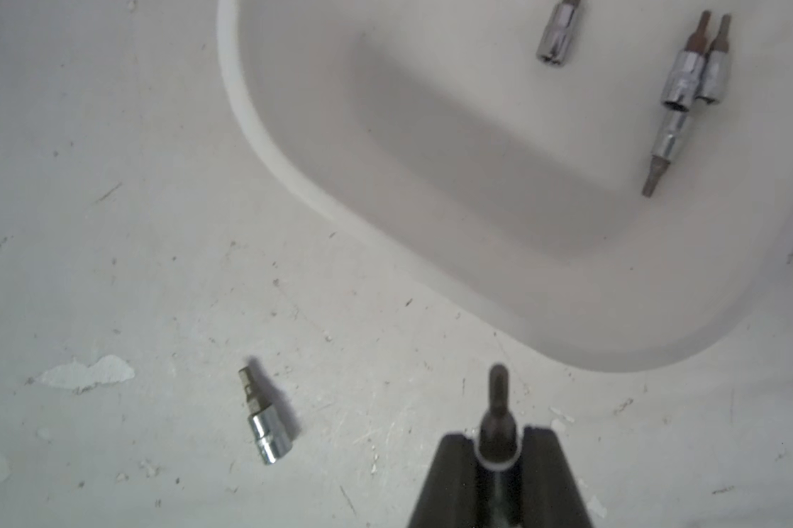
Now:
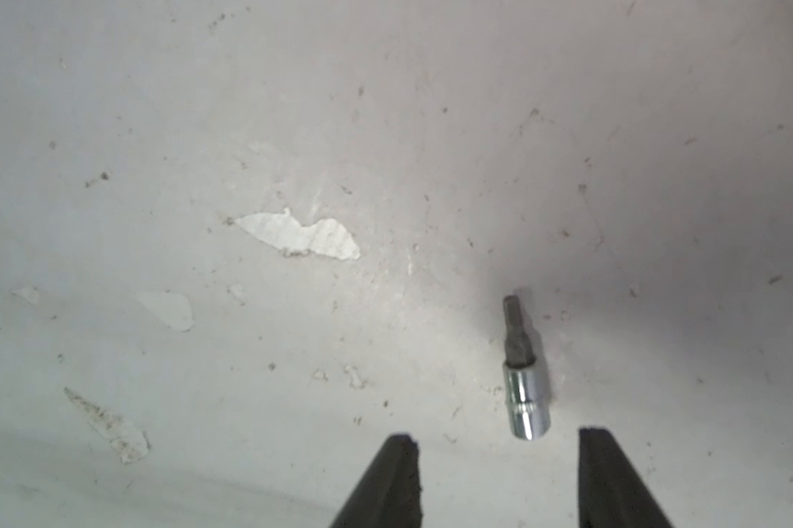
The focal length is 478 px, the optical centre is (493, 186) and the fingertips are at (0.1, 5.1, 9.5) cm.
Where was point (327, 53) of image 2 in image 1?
[85, 244]
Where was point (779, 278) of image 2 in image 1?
[411, 300]
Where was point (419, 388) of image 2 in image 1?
[200, 458]
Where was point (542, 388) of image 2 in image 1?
[282, 424]
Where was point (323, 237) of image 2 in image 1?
[105, 369]
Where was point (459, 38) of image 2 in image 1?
[174, 212]
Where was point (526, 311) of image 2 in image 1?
[258, 374]
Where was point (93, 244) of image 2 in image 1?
out of view
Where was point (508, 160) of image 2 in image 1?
[224, 278]
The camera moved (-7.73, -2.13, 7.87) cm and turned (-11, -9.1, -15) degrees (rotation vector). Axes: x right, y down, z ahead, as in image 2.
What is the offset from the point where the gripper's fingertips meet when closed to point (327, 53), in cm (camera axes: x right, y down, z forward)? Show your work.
Same point in image 1: (85, 244)
Lens distortion: small
With the camera's turn undone = (85, 244) rotated by (11, 9.1, 15) degrees = (206, 63)
Shift in x = 206 − 327 = -121 px
Pixels from centre = 206 − 493 = -287 px
Depth = (focal length × move right − pixels from centre × move ahead) / shift = (478 × (-7.73) − (-287) × 7.87) / (-121) = (-3694.94 − (-2258.69)) / (-121) = -1436.25 / (-121) = 11.9 cm
Right of the camera ≈ -4.1 cm
Down from the camera ≈ -3.1 cm
Offset = (right, down, depth) − fingertips = (-4.1, -3.1, 11.9) − (0.1, 5.1, 9.5) = (-4.2, -8.2, 2.4) cm
Between the fingers? no
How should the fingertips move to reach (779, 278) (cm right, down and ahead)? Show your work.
Same point in image 1: (411, 300)
Lens distortion: small
With the camera's turn undone = (411, 300) rotated by (11, 9.1, 15) degrees = (474, 192)
Shift in x = 474 − 779 = -305 px
Pixels from centre = 474 − 493 = -19 px
Depth = (focal length × move right − pixels from centre × move ahead) / shift = (478 × (-7.73) − (-19) × 7.87) / (-305) = (-3694.94 − (-149.53)) / (-305) = -3545.41 / (-305) = 11.6 cm
Right of the camera = (x − centre x) × depth / focal length = (779 − 493) × 11.6 / 478 = 6.9 cm
Down from the camera = (y − centre y) × depth / focal length = (278 − 186) × 11.6 / 478 = 2.2 cm
Offset = (right, down, depth) − fingertips = (6.9, 2.2, 11.6) − (0.1, 5.1, 9.5) = (6.8, -2.9, 2.1) cm
Between the fingers? no
